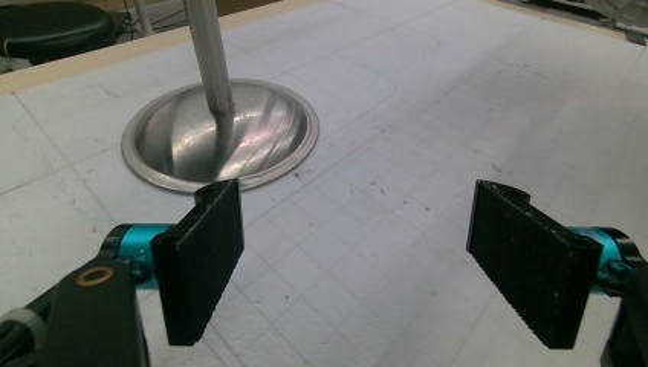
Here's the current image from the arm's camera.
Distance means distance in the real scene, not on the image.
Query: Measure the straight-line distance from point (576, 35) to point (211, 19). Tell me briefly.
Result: Straight-line distance, point (576, 35) to point (211, 19): 48.9 cm.
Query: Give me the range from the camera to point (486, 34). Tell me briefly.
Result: The distance between the lens and point (486, 34) is 43.4 cm.
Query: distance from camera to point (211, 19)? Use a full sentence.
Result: In this image, the depth of point (211, 19) is roughly 20.8 cm.
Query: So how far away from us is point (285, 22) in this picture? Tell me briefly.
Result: The distance from the camera to point (285, 22) is 43.1 cm.
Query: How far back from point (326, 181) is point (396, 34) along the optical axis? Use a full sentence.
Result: Relative to the camera, point (396, 34) is deeper than point (326, 181) by 18.8 cm.
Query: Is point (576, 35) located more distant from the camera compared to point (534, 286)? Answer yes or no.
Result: yes
